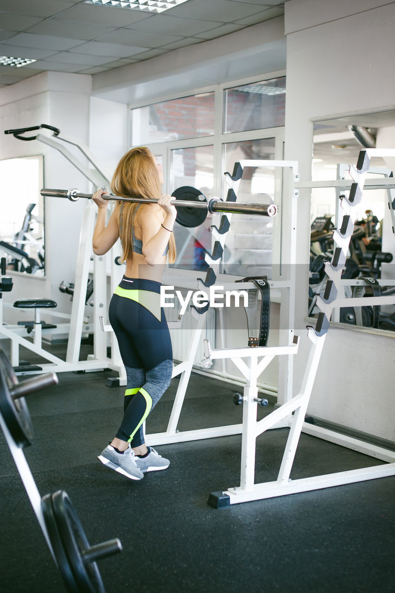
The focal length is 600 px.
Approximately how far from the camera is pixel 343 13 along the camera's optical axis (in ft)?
11.3

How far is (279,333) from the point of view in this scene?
3.96m

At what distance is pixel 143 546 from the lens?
225 cm

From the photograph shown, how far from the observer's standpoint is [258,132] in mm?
4867

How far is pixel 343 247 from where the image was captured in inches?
110

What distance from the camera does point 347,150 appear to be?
156 inches

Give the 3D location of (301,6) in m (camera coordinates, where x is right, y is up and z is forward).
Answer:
(0.64, 1.80, 3.72)

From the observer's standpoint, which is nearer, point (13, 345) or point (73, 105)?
point (13, 345)

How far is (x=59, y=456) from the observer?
10.4ft

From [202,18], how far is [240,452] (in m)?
2.95

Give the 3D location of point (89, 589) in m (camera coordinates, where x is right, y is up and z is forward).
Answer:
(-0.29, -0.79, 1.61)

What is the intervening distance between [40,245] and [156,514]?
4.56 m

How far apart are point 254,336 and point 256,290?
0.27 m

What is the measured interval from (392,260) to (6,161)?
15.5 feet

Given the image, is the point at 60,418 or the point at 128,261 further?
the point at 60,418

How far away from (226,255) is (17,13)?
2.54 metres

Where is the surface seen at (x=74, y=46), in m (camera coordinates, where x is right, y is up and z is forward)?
(-1.04, 2.12, 5.09)

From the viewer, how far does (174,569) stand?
82.4 inches

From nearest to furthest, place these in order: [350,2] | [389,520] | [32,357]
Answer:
[389,520]
[350,2]
[32,357]

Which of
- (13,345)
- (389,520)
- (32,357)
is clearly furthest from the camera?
(32,357)

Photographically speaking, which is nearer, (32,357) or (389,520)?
(389,520)

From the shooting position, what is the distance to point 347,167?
3643 mm

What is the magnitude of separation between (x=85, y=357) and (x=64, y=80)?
2.85 meters
